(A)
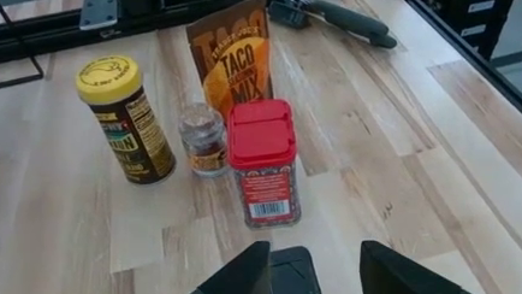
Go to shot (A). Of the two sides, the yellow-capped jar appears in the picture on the left.
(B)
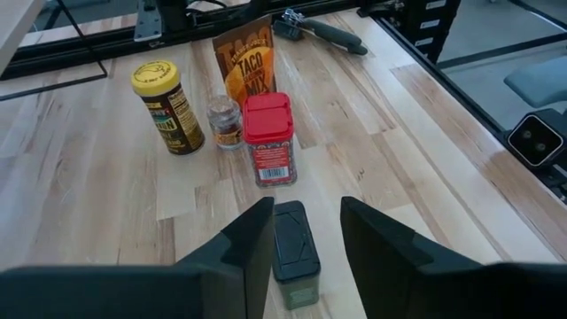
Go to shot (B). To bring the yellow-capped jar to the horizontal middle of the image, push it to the right.
